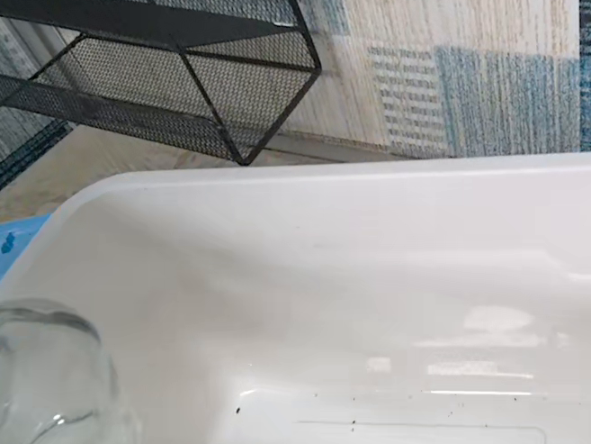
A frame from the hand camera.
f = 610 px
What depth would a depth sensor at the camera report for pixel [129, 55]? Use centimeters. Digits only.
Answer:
72.7
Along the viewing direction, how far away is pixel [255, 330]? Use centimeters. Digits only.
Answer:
41.1
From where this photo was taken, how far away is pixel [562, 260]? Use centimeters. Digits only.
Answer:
29.5
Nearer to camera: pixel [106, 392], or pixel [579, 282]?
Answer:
pixel [106, 392]
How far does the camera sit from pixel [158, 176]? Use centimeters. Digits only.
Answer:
36.4
